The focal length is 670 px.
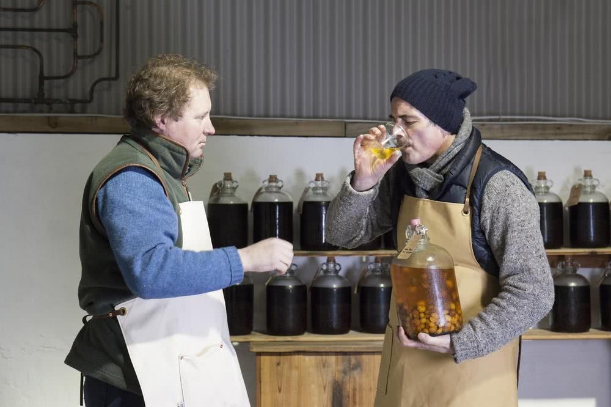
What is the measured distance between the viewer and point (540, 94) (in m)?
3.22

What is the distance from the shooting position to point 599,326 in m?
3.06

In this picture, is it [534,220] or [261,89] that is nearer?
[534,220]

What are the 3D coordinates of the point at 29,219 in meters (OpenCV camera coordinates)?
(-1.24, 0.07, 2.97)

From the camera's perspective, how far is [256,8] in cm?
311

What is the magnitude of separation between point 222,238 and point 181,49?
0.92 m

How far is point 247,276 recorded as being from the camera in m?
2.93

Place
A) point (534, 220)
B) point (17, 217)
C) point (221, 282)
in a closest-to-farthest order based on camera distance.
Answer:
point (221, 282) → point (534, 220) → point (17, 217)

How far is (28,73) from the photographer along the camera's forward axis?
3.03 m

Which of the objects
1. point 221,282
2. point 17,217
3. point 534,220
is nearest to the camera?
point 221,282

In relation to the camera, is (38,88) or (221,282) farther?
(38,88)

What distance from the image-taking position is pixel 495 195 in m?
1.53

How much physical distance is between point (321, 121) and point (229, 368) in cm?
177

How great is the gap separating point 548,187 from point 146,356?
85.1 inches

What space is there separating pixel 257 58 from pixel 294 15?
268 millimetres

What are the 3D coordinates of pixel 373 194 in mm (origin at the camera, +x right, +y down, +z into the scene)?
(177, -23, 1740)

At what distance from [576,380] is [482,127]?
1281mm

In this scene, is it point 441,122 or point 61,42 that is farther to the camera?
point 61,42

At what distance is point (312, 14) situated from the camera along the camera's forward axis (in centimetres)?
312

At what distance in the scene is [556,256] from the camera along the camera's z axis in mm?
3107

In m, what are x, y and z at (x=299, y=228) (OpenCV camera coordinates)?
(-0.03, 0.11, 3.01)

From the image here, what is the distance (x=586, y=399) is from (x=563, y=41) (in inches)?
67.9

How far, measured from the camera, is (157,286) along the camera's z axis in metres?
1.21
